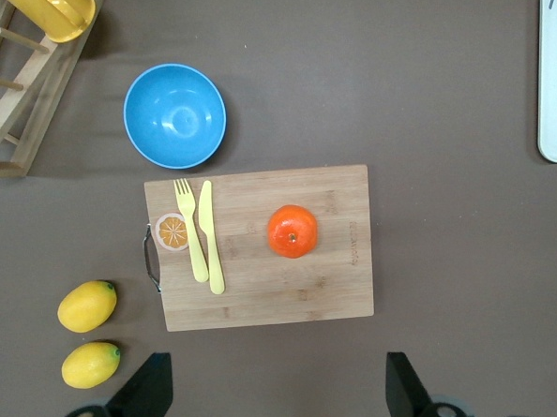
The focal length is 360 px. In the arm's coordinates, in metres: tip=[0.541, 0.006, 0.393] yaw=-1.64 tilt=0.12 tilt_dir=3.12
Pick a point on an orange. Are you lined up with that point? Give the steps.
Orange: pixel (293, 230)
Spot straight below the gripper: (293, 218)
Error right in the picture ≈ -0.002 m
Error up in the picture ≈ -0.016 m
Picture right, in the arm's axes = (cos(yaw), sin(yaw)) = (cos(-1.64), sin(-1.64)) = (-0.069, -0.998)
Picture up, in the arm's axes = (-sin(yaw), cos(yaw)) = (0.998, -0.069)
Move = error right × picture right + error up × picture up = -0.002 × (-0.069, -0.998) + (-0.016) × (0.998, -0.069) = (-0.016, 0.003) m
Target = tip + move = (0.541, 0.006) + (-0.016, 0.003) = (0.525, 0.009) m
Distance to move = √((-0.016)² + 0.003²) = 0.016 m
Lined up (within 0.02 m)? 0.016 < 0.02, so yes
